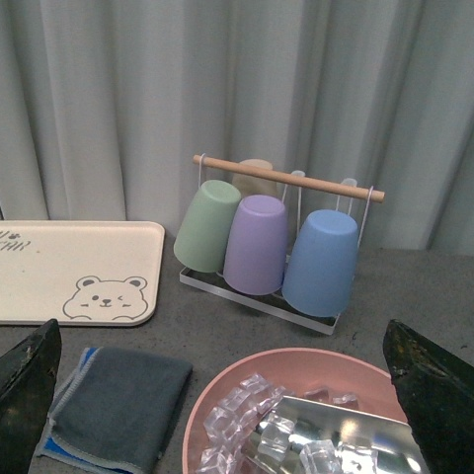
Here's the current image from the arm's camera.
* **EE-frame vertical error the pink bowl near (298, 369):** down 20.3 cm
* **the pink bowl offset from gripper (L/R):** right 9.5 cm
* **sideways offset of the cup rack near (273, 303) from fingertips:** right 11.3 cm
* **the pink bowl ahead of fingertips along the approach axis:** 16.9 cm
* **forward gap from the jaw tips along the gripper's axis to the cup rack:** 33.9 cm
